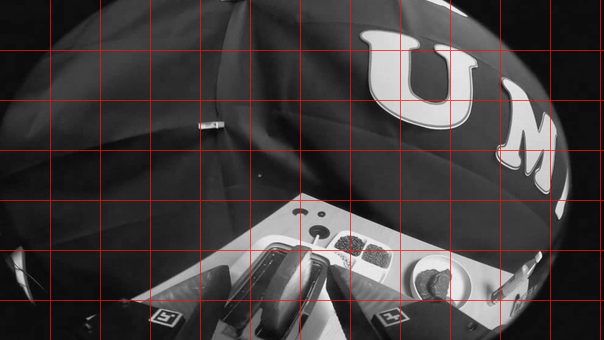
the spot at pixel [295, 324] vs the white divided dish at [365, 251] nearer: the spot at pixel [295, 324]
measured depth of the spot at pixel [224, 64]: 59.3 centimeters
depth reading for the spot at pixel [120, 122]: 36.7 centimeters
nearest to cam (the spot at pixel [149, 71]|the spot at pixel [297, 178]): the spot at pixel [149, 71]
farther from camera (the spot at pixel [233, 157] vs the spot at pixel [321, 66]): the spot at pixel [233, 157]
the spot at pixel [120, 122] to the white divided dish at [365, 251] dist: 74.9 centimeters
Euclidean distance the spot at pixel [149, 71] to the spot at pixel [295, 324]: 71.5 centimeters
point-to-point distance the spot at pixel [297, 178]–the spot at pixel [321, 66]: 42.7 centimeters
